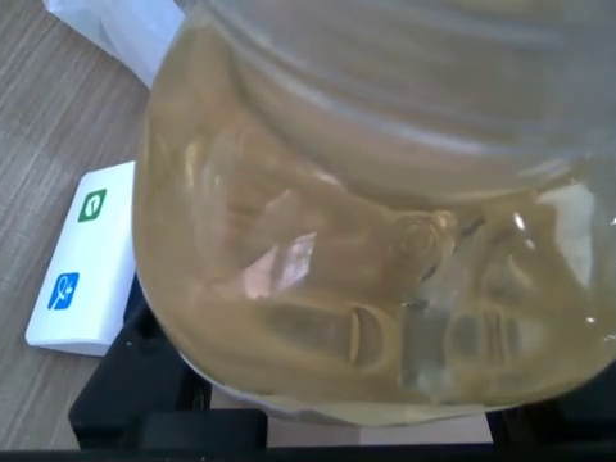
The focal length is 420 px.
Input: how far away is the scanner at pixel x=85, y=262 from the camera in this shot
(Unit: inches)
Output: roughly 8.1 inches
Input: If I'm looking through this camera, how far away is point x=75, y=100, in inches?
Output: roughly 9.9 inches
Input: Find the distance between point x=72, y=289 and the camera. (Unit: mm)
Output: roughly 201 millimeters
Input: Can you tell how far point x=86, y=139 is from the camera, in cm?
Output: roughly 25.3 centimeters
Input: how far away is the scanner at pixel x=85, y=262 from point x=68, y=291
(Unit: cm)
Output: roughly 1.6 centimeters
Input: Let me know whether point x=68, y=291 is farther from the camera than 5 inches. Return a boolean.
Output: true
